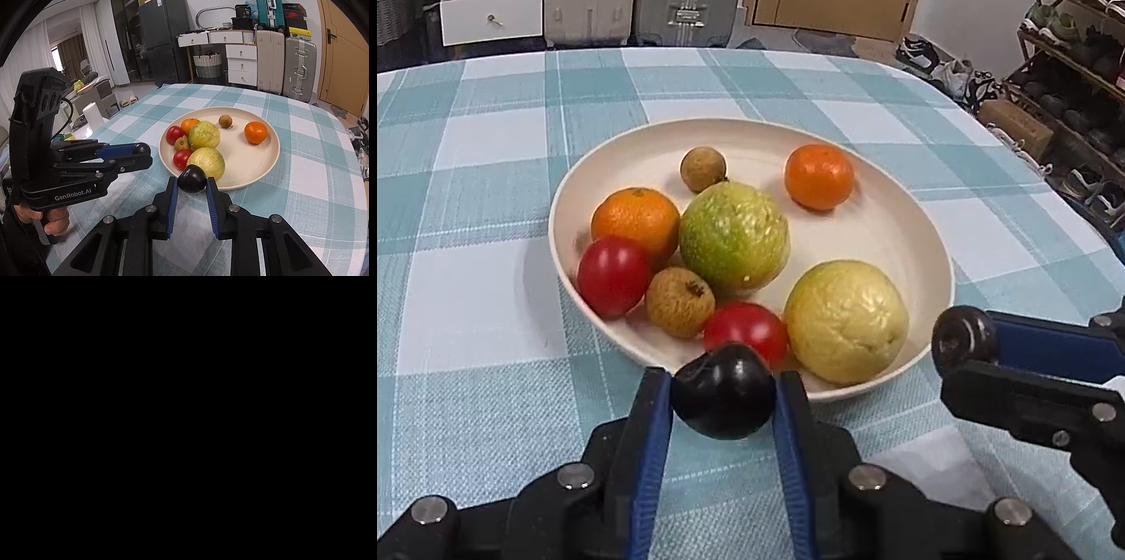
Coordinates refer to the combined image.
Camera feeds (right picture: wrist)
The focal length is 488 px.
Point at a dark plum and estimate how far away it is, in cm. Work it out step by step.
Position in the image: (724, 400)
Edges: (680, 418), (771, 372)
Size in the image = sqrt((771 - 680)^2 + (418 - 372)^2) = 102 px
True size ≈ 2.4 cm
Distance = focal length * true size / size in the image = 488 * 2.4 / 102 = 11.5 cm
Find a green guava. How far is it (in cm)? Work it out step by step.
Position in the image: (733, 236)
Edges: (695, 196), (773, 280)
Size in the image = sqrt((773 - 695)^2 + (280 - 196)^2) = 115 px
True size ≈ 5.2 cm
Distance = focal length * true size / size in the image = 488 * 5.2 / 115 = 22.1 cm
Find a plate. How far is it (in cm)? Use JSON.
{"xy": [926, 254], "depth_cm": 26.5}
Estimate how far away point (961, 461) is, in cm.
18.6
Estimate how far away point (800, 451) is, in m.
0.08
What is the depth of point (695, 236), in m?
0.22
